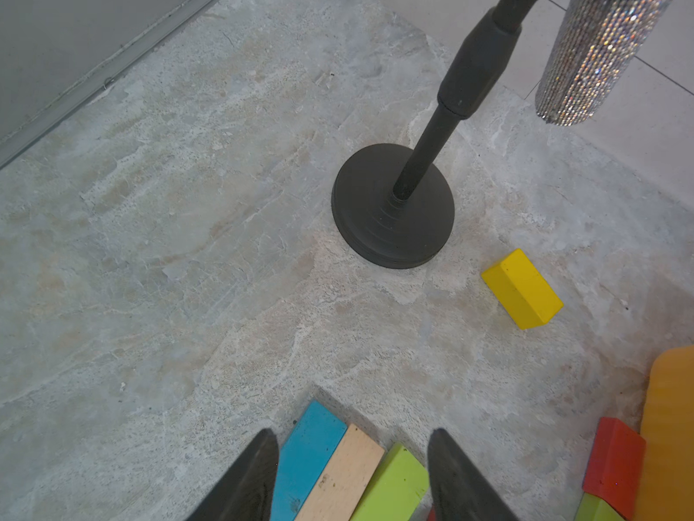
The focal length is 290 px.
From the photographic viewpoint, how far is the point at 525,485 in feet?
0.679

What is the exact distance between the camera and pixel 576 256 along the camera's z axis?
0.929 ft

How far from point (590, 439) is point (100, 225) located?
407mm

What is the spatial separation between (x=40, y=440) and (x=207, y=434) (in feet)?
0.298

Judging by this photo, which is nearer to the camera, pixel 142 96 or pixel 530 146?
pixel 142 96

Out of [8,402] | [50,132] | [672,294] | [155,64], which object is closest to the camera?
[8,402]

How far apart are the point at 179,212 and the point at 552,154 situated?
1.229ft

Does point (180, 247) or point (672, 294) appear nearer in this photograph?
point (180, 247)

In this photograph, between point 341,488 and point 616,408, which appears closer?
point 341,488

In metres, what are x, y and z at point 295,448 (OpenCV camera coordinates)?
(-0.032, 0.110, 0.180)

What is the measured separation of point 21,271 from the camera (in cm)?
19.7

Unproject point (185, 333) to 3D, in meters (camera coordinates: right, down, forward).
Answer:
(-0.111, 0.047, 0.202)

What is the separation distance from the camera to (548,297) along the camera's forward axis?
0.755 ft

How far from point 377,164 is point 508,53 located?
0.132 m

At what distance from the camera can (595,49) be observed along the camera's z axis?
13.5 centimetres

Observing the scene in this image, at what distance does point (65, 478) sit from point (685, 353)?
0.449 m

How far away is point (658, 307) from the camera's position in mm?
281

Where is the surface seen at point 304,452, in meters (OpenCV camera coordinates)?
(-0.026, 0.112, 0.179)

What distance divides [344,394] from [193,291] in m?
0.128

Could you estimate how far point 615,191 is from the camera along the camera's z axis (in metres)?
0.320

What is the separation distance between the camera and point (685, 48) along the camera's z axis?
0.267m

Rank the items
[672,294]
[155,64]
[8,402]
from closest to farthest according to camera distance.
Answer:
[8,402], [155,64], [672,294]

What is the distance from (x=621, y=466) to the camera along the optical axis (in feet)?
0.695
